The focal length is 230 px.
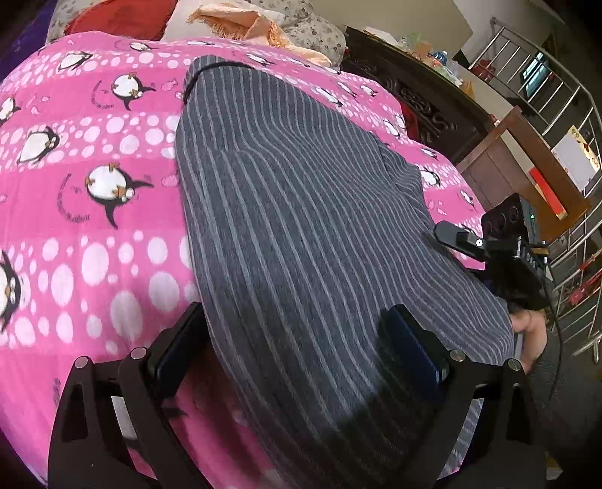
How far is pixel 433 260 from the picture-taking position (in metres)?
0.167

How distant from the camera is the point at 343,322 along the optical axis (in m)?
0.106

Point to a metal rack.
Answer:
[564,94]

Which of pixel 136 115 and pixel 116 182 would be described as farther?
pixel 136 115

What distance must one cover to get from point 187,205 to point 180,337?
2.85 inches

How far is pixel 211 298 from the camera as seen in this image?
0.097 m

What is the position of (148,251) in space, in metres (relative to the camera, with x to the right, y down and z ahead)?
(-0.083, 0.003, 0.109)

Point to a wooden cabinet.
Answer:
(527, 165)

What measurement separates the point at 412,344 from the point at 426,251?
0.109m

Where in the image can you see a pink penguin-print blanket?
[94,187]

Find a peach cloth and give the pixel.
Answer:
[240, 22]

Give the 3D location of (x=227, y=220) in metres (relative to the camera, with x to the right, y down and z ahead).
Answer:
(-0.036, -0.013, 0.111)

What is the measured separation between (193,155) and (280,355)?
0.414ft

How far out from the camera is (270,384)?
8.4 cm

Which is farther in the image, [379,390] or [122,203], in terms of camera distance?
[122,203]

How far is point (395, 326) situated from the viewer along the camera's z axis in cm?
10.5

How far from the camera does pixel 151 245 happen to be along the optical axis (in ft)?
0.365

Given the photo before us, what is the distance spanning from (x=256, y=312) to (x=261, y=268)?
0.020 m

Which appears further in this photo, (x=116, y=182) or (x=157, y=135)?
(x=157, y=135)

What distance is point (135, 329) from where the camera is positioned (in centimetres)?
8.7

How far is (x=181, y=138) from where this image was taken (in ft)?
0.451
